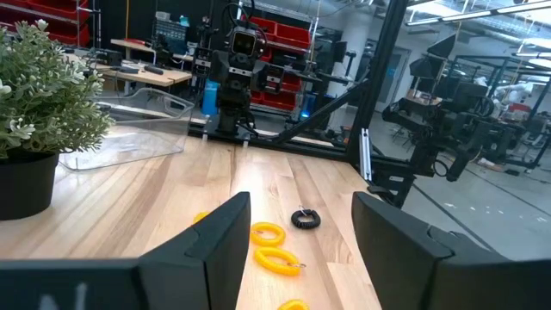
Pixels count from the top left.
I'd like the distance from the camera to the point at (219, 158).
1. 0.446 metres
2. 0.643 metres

2.

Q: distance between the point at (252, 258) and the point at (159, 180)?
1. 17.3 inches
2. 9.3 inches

2.

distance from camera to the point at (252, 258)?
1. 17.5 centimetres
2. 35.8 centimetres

2.

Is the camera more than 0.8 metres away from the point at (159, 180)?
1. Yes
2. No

2.

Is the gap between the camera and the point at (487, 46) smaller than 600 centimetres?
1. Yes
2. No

1.

